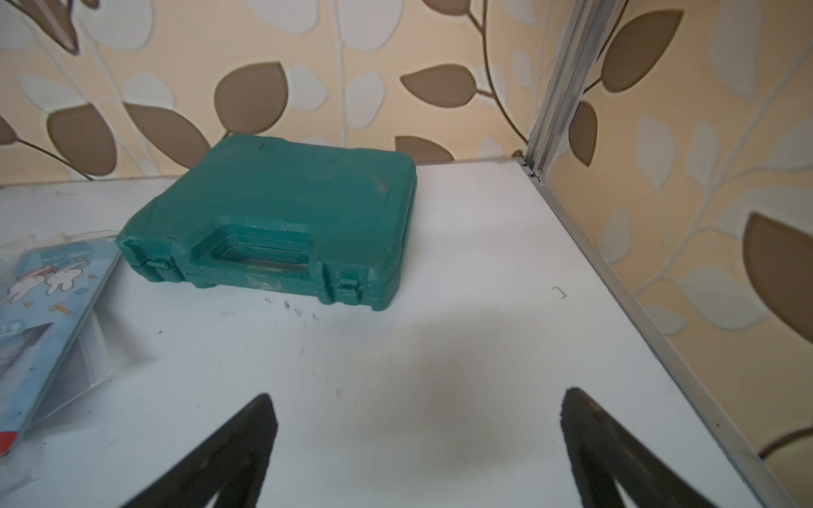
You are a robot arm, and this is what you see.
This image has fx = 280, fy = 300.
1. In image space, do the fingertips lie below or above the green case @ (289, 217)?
below
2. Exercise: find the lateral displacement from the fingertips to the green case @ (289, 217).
0.116 m left
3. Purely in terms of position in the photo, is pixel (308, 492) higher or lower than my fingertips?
lower
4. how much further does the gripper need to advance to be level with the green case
around 0.182 m
